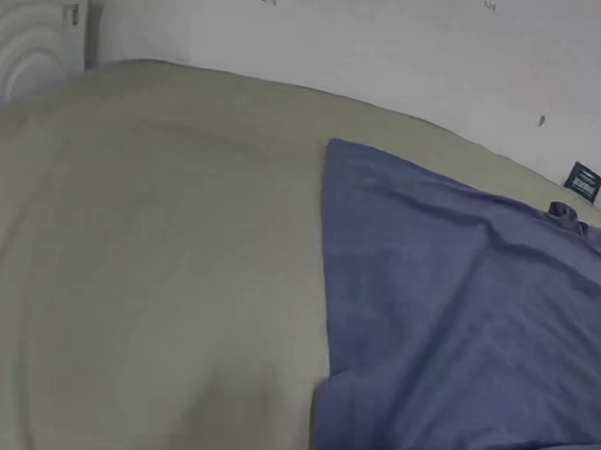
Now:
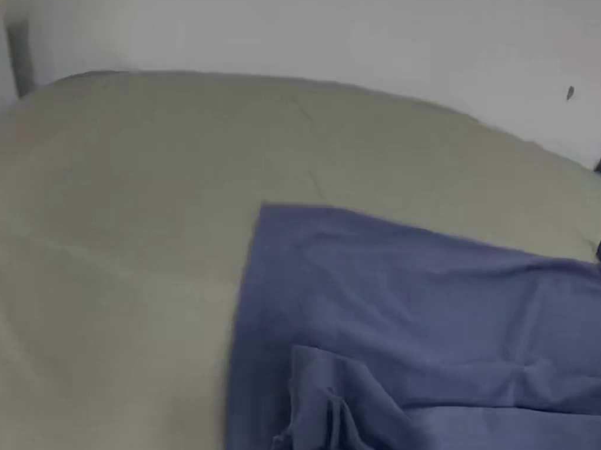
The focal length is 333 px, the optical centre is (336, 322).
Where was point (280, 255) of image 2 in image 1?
[343, 158]
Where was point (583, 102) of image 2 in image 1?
[554, 128]
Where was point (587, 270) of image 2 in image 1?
[536, 215]
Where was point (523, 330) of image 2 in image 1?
[484, 216]
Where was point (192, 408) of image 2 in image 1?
[303, 198]
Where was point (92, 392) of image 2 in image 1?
[238, 185]
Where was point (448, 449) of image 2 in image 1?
[444, 238]
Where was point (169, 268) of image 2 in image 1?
[278, 153]
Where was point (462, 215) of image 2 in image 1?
[447, 173]
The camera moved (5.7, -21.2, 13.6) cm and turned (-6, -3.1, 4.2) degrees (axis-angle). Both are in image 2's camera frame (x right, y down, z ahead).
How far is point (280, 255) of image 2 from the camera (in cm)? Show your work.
In image 1: (343, 158)
Lens distortion: too large to triangulate
Depth ≈ 25.3 cm
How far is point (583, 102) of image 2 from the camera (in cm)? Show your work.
In image 1: (554, 128)
Lens distortion: too large to triangulate
Depth ≈ 64.5 cm
